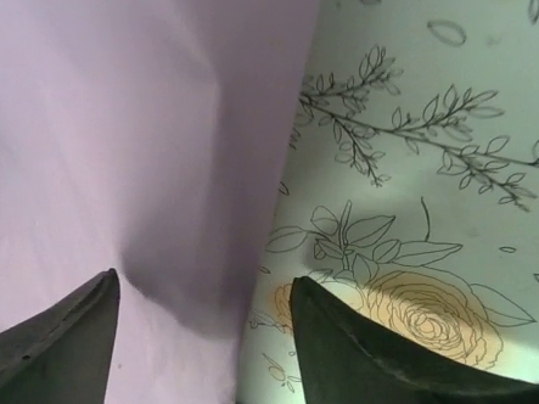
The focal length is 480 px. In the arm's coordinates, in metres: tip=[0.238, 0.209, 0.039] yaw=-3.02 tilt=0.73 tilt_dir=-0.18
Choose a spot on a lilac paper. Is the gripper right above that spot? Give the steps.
Lilac paper: pixel (118, 72)
Where the gripper would land: (235, 258)
Gap right in the image ≈ -0.046 m
Gap up in the image ≈ 0.052 m
Image right, in the arm's axes = (cos(yaw), sin(yaw)) = (cos(-3.02), sin(-3.02)) = (-0.993, -0.121)
Image up, in the arm's axes = (-sin(yaw), cos(yaw)) = (0.121, -0.993)
Move = gap right × image right + gap up × image up = -0.046 × (-0.993, -0.121) + 0.052 × (0.121, -0.993) = (0.052, -0.046) m
Goal = tip + move = (0.238, 0.209) + (0.052, -0.046) = (0.290, 0.163) m
Length of the move = √(0.052² + (-0.046)²) = 0.069 m
Lined up (within 0.02 m)? 0.069 ≥ 0.02, so no
